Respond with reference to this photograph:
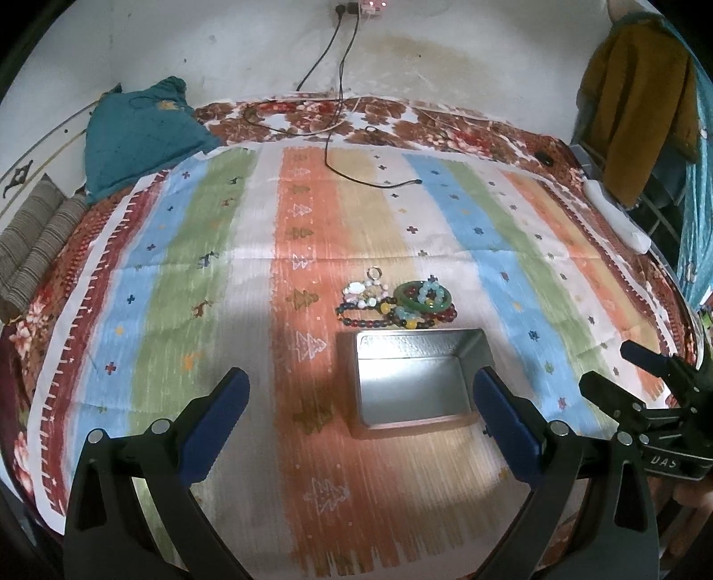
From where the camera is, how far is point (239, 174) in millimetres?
511

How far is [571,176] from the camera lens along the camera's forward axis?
2.716ft

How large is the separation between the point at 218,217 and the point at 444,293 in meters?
0.391

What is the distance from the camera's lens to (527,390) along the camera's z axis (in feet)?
0.962

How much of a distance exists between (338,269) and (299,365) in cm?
15.3

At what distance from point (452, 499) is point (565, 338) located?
1.047 ft

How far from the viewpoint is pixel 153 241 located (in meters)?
0.368

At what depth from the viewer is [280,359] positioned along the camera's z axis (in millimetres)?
283

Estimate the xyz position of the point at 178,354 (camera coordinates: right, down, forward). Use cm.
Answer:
(-21.6, 7.1, 26.5)

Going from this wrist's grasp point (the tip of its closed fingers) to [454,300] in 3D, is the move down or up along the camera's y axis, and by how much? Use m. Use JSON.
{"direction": "up", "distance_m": 0.027}

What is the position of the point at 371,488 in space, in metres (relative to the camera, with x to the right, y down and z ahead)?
(0.009, 0.182, 0.211)

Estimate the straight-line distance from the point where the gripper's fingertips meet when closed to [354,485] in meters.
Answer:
0.165

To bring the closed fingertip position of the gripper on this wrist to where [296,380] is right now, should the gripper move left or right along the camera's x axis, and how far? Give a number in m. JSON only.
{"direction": "left", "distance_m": 0.067}

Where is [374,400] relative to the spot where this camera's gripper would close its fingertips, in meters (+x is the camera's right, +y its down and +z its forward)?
(0.014, 0.075, 0.141)

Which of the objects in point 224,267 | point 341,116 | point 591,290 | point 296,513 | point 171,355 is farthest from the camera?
point 341,116

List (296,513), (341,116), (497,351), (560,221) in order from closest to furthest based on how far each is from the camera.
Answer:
(296,513), (497,351), (560,221), (341,116)

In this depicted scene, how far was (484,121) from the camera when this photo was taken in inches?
34.67

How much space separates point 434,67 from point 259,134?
0.687 metres

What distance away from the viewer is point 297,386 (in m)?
0.268

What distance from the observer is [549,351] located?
0.338 metres

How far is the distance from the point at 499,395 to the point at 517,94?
1.300 metres

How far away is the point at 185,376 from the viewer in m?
0.251

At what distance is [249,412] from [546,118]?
1.501 m

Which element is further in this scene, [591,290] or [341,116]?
[341,116]

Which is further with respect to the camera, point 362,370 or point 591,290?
point 591,290

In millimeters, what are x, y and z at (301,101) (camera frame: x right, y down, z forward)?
(-209, -673, 770)

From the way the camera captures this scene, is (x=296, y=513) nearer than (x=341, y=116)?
Yes
